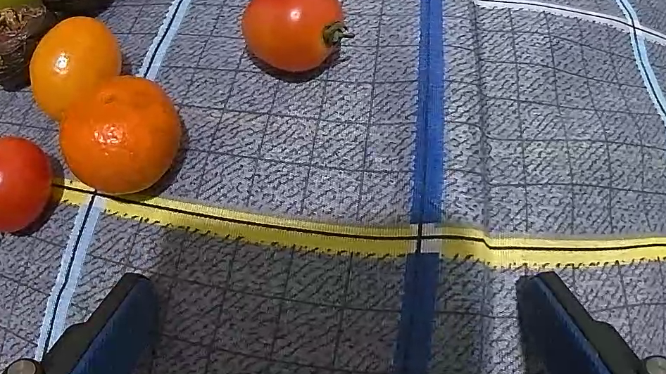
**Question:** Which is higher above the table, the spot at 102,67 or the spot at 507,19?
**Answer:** spot at 102,67

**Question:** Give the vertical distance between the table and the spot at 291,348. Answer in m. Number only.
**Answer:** 0.000

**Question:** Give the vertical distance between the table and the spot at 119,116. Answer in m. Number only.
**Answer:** 0.027

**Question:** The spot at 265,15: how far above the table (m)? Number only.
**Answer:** 0.023

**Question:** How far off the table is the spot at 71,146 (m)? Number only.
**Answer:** 0.024

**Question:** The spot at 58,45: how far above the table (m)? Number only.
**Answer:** 0.030

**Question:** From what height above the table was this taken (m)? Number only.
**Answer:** 0.119

